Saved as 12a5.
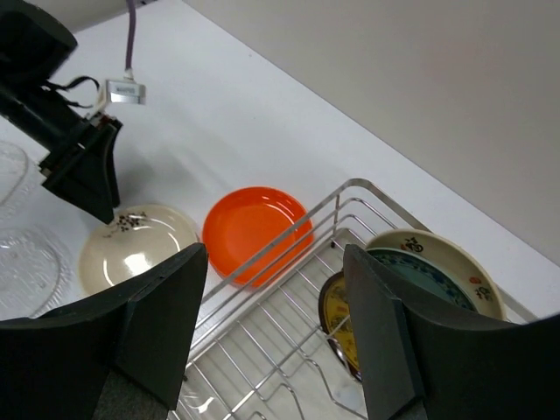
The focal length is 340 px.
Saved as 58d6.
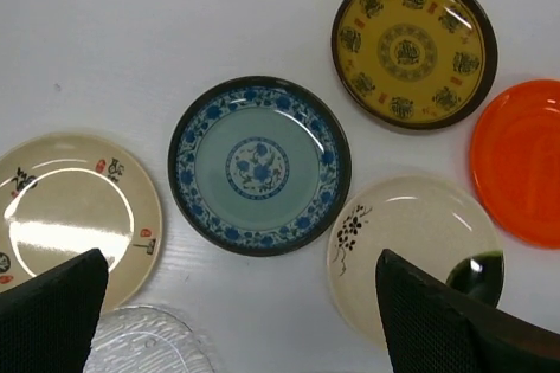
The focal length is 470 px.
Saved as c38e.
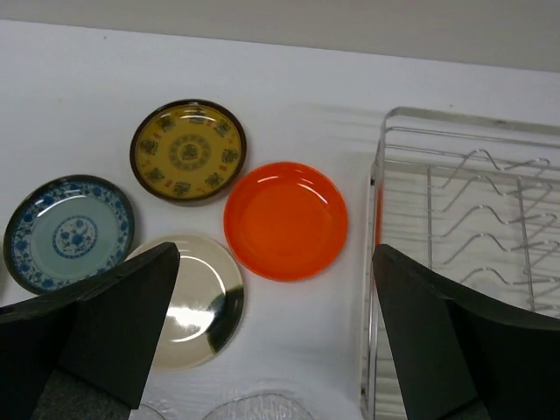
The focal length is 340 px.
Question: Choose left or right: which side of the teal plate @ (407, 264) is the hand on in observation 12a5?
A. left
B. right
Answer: A

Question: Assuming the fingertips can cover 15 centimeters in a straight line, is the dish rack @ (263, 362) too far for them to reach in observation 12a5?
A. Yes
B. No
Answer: A

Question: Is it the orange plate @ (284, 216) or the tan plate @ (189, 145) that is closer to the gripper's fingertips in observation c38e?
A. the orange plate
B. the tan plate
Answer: A

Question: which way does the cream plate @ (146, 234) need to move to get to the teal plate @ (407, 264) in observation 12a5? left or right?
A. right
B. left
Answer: A

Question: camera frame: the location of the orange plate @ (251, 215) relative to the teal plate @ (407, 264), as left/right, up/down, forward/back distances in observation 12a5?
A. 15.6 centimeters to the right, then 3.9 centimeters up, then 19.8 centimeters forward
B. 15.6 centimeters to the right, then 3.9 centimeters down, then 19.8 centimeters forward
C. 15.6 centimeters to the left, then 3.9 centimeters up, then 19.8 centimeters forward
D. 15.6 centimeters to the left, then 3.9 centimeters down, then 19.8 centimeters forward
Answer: C

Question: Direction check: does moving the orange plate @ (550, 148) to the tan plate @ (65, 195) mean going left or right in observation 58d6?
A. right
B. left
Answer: B

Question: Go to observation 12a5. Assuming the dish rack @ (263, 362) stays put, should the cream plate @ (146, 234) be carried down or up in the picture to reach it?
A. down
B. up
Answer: A

